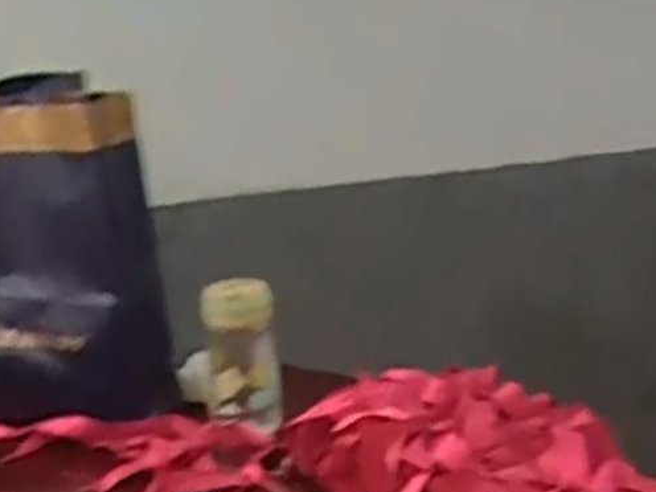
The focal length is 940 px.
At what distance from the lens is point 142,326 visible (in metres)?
0.954

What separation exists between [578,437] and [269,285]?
15.08 inches

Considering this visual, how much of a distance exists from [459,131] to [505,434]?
0.253 metres

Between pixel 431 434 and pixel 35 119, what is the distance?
1.600ft

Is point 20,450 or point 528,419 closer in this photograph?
point 528,419

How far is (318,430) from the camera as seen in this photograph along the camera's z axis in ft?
2.563

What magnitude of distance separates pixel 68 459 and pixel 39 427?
43 mm

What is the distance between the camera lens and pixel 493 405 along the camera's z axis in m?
0.720

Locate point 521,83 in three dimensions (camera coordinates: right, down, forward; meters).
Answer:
(0.080, -0.067, 0.394)

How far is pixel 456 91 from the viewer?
45.8cm

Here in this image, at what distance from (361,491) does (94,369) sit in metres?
0.346

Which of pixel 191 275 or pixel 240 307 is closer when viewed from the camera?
pixel 240 307

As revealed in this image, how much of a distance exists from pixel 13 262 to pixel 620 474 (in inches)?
23.83

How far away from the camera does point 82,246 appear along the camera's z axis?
887 millimetres

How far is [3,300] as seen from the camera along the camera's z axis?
3.114ft

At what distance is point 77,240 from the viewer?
88.7 centimetres

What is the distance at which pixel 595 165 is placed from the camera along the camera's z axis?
1770 millimetres

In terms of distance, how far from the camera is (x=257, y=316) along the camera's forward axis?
910mm

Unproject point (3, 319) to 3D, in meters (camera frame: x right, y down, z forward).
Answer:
(-0.332, 0.075, 0.955)

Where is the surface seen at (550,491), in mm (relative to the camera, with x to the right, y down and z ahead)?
(139, 153, 590)

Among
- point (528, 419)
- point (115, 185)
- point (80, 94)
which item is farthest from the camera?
point (80, 94)

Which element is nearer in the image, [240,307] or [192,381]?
[240,307]

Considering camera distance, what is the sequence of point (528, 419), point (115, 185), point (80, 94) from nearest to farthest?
point (528, 419) → point (115, 185) → point (80, 94)
